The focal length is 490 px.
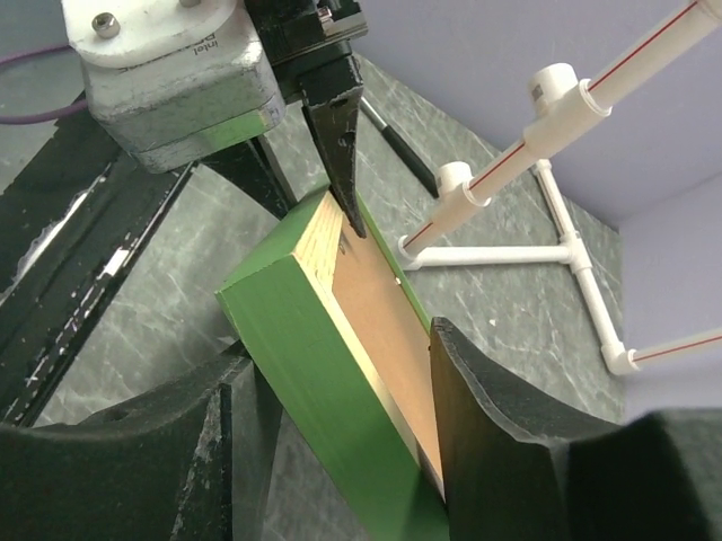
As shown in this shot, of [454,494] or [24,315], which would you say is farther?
[24,315]

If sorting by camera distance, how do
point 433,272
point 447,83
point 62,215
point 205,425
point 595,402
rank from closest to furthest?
point 205,425 < point 62,215 < point 433,272 < point 595,402 < point 447,83

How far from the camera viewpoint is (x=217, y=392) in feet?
0.292

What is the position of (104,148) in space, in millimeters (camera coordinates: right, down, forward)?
(-263, -126, 506)

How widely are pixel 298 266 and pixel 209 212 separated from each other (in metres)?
0.464

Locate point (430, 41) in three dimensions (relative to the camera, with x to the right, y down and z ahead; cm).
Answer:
(10.7, -35.1, 74.1)

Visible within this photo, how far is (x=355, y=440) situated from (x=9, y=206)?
1.530 ft

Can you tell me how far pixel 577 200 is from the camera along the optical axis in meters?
0.925

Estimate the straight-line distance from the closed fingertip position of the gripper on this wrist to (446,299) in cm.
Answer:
52.0

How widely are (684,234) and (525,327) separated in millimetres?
346

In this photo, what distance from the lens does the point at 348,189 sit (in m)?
0.238

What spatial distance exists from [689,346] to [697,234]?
0.230 meters

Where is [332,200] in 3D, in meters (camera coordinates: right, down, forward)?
(-0.013, -0.032, 0.221)

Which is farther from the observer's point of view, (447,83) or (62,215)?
(447,83)

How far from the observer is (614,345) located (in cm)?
74.4

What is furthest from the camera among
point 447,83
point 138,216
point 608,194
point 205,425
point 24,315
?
point 608,194

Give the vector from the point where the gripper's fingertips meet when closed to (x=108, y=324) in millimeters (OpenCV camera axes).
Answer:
(-231, 31, 306)

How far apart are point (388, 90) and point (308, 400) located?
71.5 centimetres

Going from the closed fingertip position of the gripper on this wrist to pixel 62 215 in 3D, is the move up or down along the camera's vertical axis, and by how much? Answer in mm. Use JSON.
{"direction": "up", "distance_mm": 70}

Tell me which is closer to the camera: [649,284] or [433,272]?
[433,272]

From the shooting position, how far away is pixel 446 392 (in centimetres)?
11.5

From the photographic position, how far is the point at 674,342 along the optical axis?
0.670 metres

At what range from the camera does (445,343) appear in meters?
0.121

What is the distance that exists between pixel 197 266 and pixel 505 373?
1.515ft

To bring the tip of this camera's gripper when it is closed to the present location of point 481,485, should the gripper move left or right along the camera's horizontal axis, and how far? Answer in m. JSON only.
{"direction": "right", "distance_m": 0.020}

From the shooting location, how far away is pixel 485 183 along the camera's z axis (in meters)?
0.452

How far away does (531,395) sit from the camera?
88 mm
